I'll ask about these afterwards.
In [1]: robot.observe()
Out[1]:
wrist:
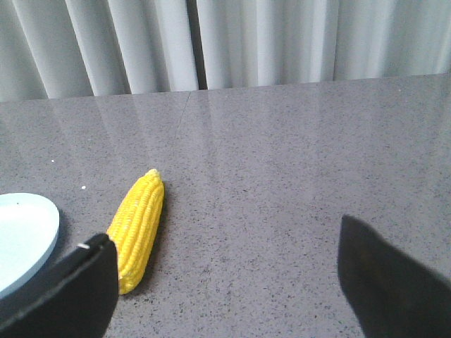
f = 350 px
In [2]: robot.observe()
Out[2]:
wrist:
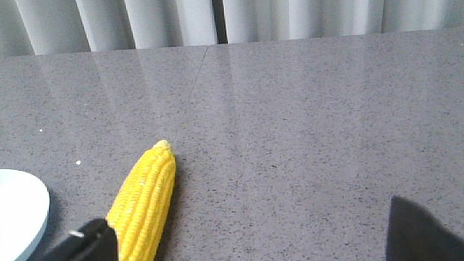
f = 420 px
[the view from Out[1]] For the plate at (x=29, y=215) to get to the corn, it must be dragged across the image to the right.
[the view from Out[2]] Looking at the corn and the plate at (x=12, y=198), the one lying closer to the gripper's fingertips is the corn.
